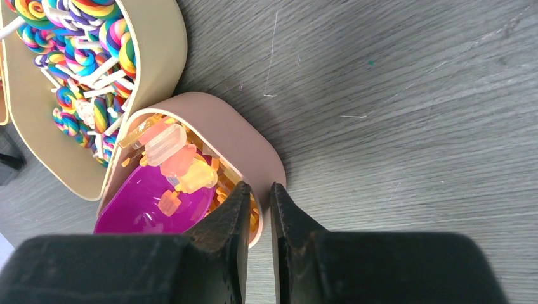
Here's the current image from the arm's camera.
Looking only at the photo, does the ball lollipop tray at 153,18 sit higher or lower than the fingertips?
higher
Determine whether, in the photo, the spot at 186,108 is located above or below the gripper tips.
above
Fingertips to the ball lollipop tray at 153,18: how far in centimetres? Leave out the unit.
10.0
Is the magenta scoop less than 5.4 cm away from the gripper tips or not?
no
